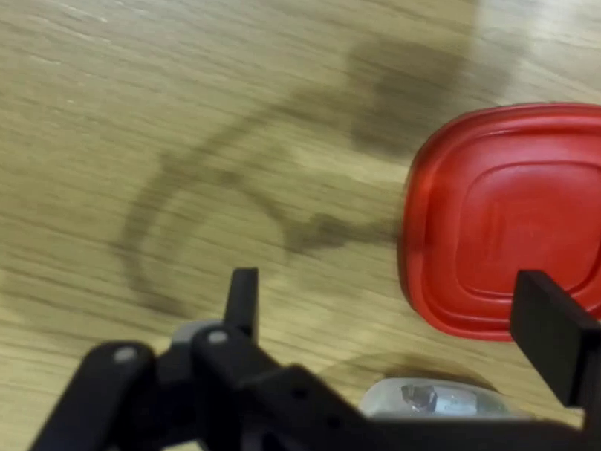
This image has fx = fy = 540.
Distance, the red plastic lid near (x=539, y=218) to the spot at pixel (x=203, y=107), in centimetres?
15.7 cm
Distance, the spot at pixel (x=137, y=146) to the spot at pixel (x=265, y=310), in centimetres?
10.2 cm
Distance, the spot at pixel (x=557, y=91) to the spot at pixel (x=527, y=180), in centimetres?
3.8 cm
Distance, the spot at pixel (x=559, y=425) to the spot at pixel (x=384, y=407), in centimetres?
18.2 cm
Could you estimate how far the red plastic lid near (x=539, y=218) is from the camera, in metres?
About 0.250 m.
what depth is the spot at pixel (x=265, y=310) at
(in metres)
The spot at pixel (x=265, y=310) sits about 0.275 m away.
